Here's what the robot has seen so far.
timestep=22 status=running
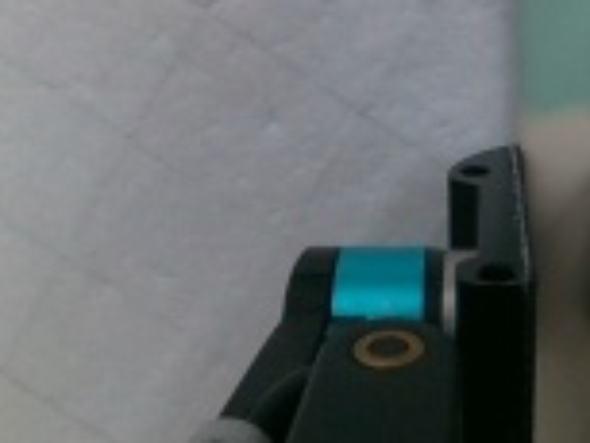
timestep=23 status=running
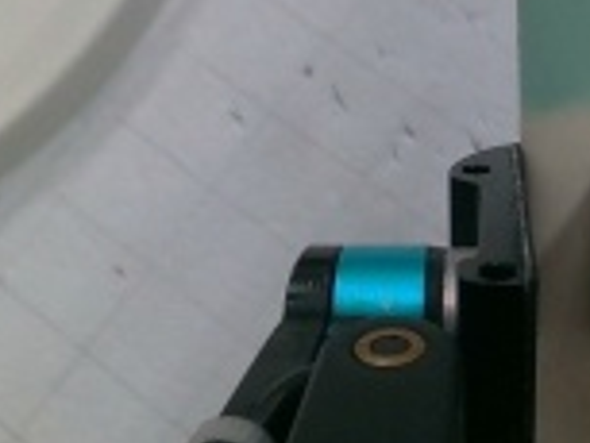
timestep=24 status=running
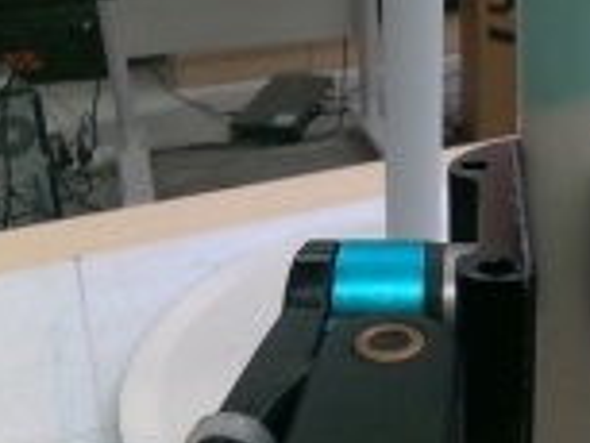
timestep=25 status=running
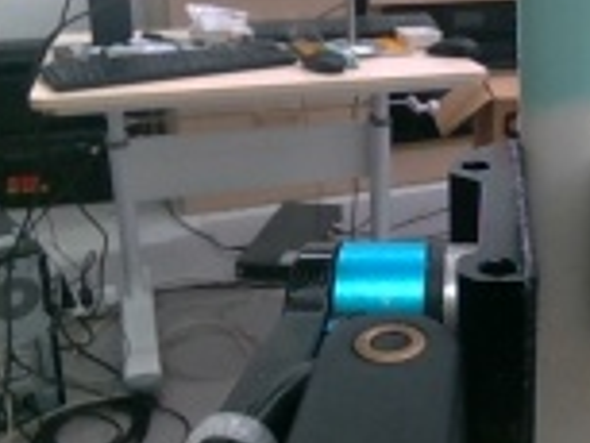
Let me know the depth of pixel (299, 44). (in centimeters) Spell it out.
one hundred seventy-three centimetres
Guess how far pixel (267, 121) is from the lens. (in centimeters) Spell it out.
two hundred thirty-two centimetres
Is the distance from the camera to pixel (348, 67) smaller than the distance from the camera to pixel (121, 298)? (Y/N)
Y
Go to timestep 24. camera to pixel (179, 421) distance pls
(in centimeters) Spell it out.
thirty centimetres
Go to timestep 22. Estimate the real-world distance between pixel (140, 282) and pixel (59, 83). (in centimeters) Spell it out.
three centimetres
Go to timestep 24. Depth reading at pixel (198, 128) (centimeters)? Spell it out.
two hundred thirty-five centimetres
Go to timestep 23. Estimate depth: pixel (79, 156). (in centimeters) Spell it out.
nineteen centimetres
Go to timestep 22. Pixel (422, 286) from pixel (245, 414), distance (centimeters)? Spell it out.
two centimetres
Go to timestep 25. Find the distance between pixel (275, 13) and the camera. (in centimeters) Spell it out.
two hundred forty-five centimetres
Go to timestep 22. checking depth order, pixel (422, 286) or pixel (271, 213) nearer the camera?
pixel (422, 286)
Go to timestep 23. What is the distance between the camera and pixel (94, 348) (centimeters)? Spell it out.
eighteen centimetres
